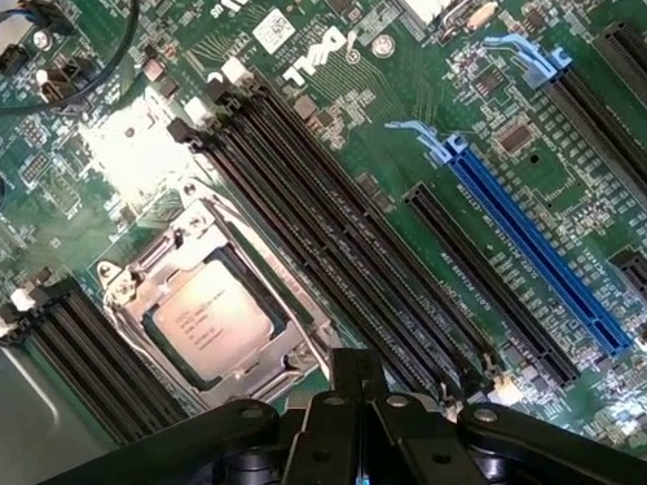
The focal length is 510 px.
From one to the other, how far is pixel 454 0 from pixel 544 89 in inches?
1.71

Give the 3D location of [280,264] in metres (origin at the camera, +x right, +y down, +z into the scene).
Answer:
(-0.017, 0.009, 0.203)

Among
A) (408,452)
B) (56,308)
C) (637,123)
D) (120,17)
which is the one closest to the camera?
(408,452)

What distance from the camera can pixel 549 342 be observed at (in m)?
0.182

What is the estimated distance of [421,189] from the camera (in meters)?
0.185

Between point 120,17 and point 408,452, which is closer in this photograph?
point 408,452

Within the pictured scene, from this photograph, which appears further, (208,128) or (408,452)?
(208,128)

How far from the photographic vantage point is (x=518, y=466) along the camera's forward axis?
96 mm

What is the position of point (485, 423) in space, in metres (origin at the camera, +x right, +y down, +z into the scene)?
(0.032, 0.036, 0.103)

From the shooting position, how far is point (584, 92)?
16.4cm

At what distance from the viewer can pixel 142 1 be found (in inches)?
7.73

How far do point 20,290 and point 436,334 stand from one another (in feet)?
0.567

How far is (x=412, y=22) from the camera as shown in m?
0.179

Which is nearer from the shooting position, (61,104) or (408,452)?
(408,452)

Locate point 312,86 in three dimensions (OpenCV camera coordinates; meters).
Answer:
(-0.004, -0.059, 0.190)

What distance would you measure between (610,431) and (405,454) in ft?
0.473

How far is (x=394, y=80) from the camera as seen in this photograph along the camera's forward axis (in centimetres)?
18.4

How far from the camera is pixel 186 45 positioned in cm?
19.6

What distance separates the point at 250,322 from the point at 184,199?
5.7 cm

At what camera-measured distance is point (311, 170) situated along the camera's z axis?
19.4 centimetres

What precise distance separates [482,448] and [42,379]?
21.5 cm

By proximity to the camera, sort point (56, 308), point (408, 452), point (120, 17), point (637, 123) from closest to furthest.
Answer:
1. point (408, 452)
2. point (637, 123)
3. point (120, 17)
4. point (56, 308)

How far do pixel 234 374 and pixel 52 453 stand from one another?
0.091m
